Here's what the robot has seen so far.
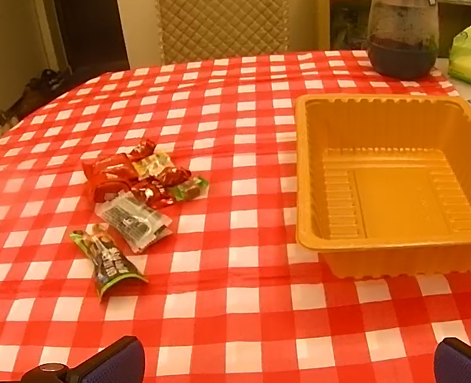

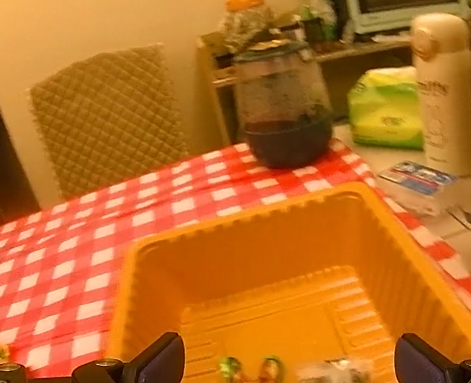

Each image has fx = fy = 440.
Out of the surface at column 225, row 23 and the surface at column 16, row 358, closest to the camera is the surface at column 16, row 358.
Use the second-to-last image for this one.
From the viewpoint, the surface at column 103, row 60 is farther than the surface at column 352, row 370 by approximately 302cm.
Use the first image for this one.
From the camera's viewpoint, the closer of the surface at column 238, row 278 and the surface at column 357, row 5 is the surface at column 238, row 278.
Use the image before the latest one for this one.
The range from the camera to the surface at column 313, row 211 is 37cm.
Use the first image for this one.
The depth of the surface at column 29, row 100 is 279cm.
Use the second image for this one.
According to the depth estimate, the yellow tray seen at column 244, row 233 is 38cm from the camera.
